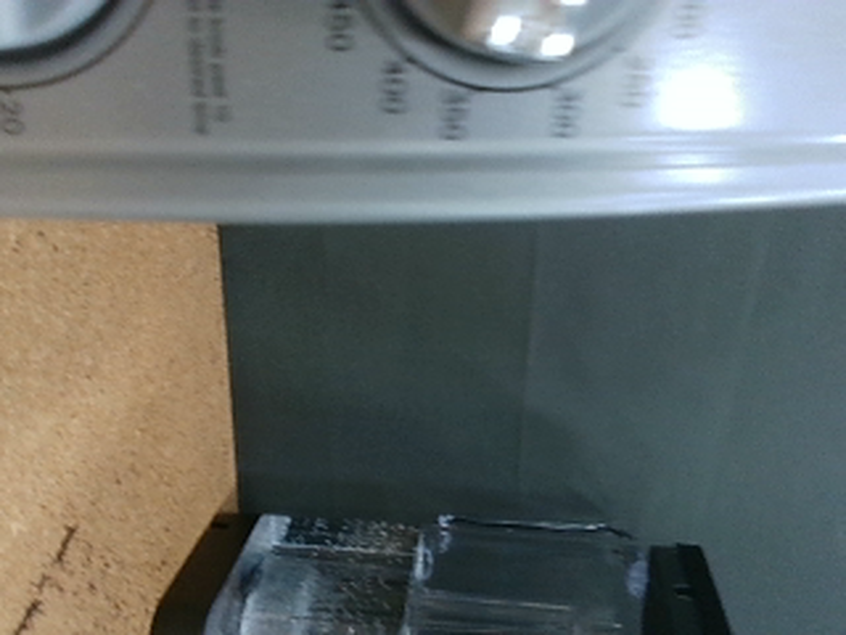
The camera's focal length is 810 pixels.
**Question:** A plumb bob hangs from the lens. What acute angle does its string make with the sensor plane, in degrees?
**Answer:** 6

